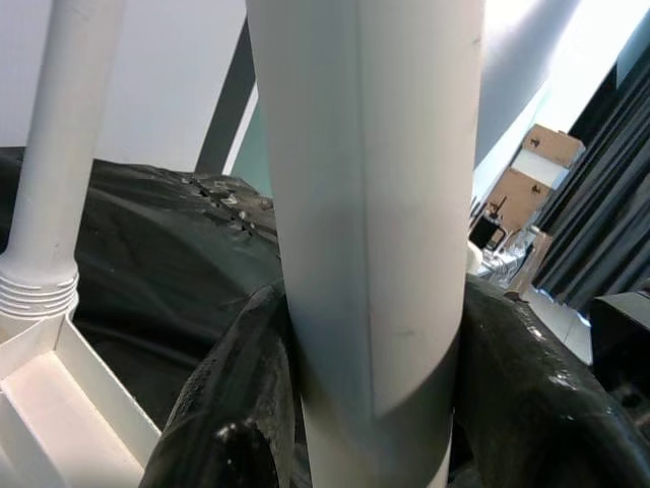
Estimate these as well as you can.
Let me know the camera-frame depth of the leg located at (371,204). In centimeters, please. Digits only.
6.1
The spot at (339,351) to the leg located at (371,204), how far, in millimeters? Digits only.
26
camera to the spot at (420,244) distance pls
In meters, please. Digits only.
0.063
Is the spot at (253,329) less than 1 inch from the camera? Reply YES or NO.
NO
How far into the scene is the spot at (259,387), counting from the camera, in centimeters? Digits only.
6.0
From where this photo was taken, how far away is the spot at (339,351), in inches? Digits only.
2.7
